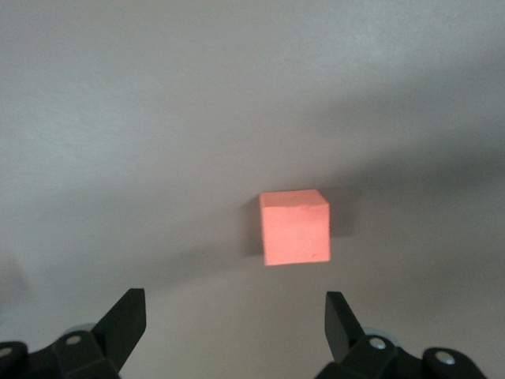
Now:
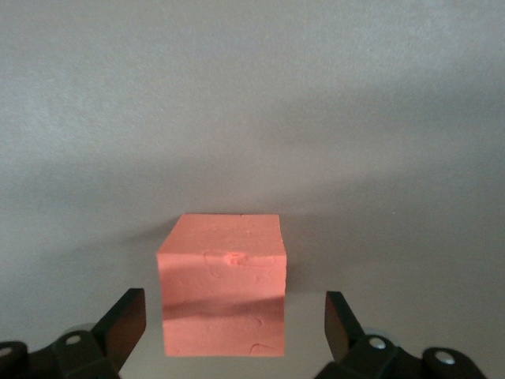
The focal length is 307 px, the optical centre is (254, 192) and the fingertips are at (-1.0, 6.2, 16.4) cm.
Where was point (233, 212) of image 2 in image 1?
[290, 189]
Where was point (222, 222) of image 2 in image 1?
[286, 194]
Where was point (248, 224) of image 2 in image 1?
[303, 194]
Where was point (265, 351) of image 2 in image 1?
[319, 258]
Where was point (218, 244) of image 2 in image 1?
[292, 202]
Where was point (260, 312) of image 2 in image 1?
[316, 235]
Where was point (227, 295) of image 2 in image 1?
[299, 227]
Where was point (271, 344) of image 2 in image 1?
[322, 254]
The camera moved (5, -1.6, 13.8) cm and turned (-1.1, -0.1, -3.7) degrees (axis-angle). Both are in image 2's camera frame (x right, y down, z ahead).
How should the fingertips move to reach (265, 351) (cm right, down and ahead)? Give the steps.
In image 1: (319, 258)
Lens distortion: small
With the camera's turn undone = (319, 258) rotated by (1.1, 0.1, 3.7) degrees = (315, 256)
Shift in y = 256 - 351 = -95 px
Pixels from centre = 256 - 192 = 64 px
Depth = (focal length · move down - pixels from centre · move ahead) / shift = (307 · (-1.6) - 64 · 13.8) / (-95) = (-491.2 - 883.2) / (-95) = -1374.4 / (-95) = 14.5 cm
Right of the camera = (x - centre x) · depth / focal length = (265 - 254) · 14.5 / 307 = 0.5 cm
Down from the camera = (y - centre y) · depth / focal length = (351 - 192) · 14.5 / 307 = 7.5 cm
From the fingertips = (right, down, depth) - fingertips = (0.5, 7.5, 14.5) - (-1.0, 6.2, 16.4) = (1.5, 1.3, -1.9) cm
Would the fingertips close on that exact spot? maybe
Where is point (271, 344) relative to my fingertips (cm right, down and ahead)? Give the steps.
In image 1: (322, 254)
Lens distortion: small
With the camera's turn undone = (322, 254) rotated by (1.1, 0.1, 3.7) degrees = (318, 252)
Shift in y = 252 - 344 = -92 px
Pixels from centre = 252 - 192 = 60 px
Depth = (focal length · move down - pixels from centre · move ahead) / shift = (307 · (-1.6) - 60 · 13.8) / (-92) = (-491.2 - 828) / (-92) = -1319.2 / (-92) = 14.3 cm
Right of the camera = (x - centre x) · depth / focal length = (271 - 254) · 14.3 / 307 = 0.8 cm
Down from the camera = (y - centre y) · depth / focal length = (344 - 192) · 14.3 / 307 = 7.1 cm
From the fingertips = (right, down, depth) - fingertips = (0.8, 7.1, 14.3) - (-1.0, 6.2, 16.4) = (1.8, 0.9, -2.1) cm
Would the fingertips close on that exact spot? yes
